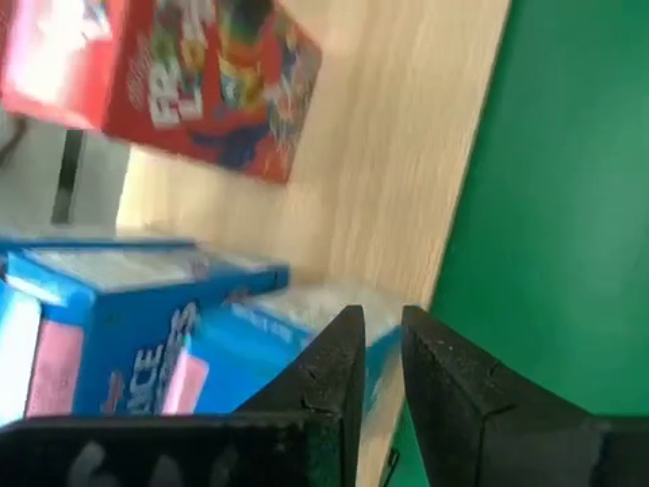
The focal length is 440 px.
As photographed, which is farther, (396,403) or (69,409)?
(396,403)

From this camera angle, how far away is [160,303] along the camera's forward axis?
14.3 centimetres

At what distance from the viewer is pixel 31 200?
152.9cm

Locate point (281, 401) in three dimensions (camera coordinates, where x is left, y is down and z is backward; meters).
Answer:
(0.006, 0.022, -0.062)

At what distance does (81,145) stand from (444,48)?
4.987 ft

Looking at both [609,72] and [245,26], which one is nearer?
[245,26]

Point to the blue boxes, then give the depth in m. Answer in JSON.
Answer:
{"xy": [110, 353], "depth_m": 0.129}

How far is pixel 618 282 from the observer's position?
217mm

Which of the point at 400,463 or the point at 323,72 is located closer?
the point at 323,72

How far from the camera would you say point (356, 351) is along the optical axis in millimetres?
80

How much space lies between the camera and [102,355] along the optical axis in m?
0.126

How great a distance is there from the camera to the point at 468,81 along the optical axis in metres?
0.202

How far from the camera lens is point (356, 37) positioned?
0.221 metres

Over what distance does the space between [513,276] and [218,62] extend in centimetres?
18.0

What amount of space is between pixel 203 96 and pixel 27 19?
0.052 metres

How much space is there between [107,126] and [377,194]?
0.417 feet

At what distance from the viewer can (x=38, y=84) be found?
0.127 metres

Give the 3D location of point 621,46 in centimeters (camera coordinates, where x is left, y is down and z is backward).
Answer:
(-15.2, -10.1, -21.7)
